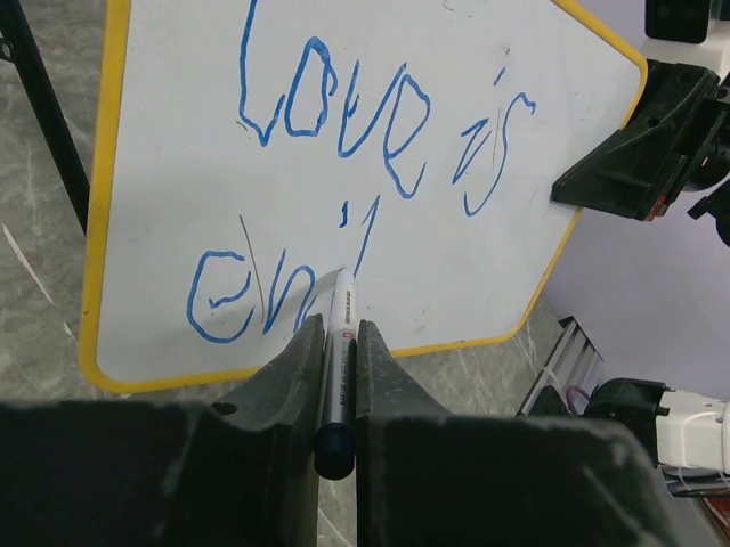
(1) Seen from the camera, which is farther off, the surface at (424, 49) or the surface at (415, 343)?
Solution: The surface at (415, 343)
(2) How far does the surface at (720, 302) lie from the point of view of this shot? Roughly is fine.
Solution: 62 centimetres
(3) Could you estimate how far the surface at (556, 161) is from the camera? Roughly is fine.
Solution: 26 centimetres
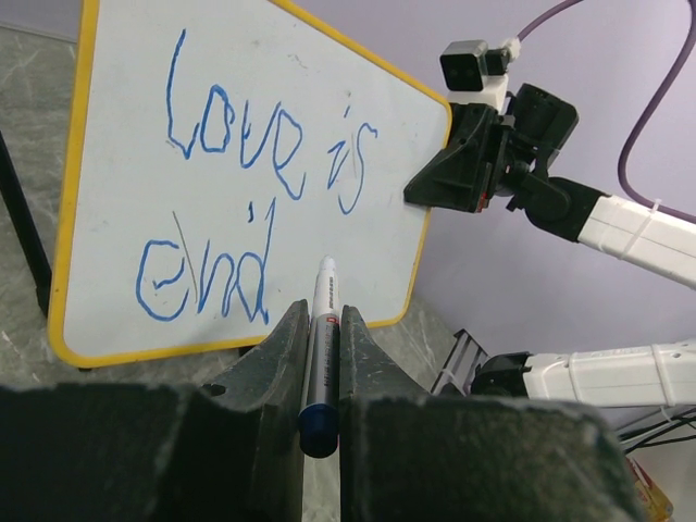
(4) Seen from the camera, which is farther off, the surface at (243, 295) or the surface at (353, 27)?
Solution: The surface at (353, 27)
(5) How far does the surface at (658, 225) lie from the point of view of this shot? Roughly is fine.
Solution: 40 centimetres
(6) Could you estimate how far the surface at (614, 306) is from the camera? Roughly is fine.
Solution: 71 centimetres
